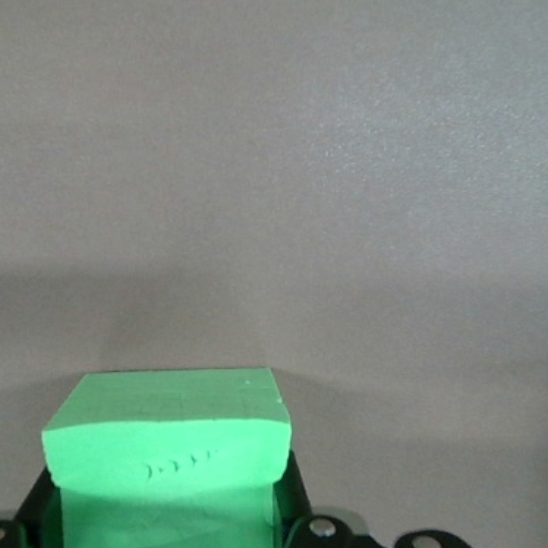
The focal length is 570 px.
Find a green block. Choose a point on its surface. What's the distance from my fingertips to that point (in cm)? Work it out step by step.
Where the fingertips would meet: pixel (172, 477), depth ≈ 16.4 cm
Green block: pixel (166, 459), depth ≈ 13.1 cm
Forward = object depth − fingertip depth = 13.1 − 16.4 = -3.3 cm
Right of the fingertips ≈ 0.1 cm
Down from the fingertips ≈ -1.6 cm
Straight-line distance = √(forward² + right² + down²) = √((-3.3)² + 0.1² + (-1.6)²) = 3.7 cm
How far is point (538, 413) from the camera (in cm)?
19.4
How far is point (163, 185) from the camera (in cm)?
18.9
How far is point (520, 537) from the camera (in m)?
0.199
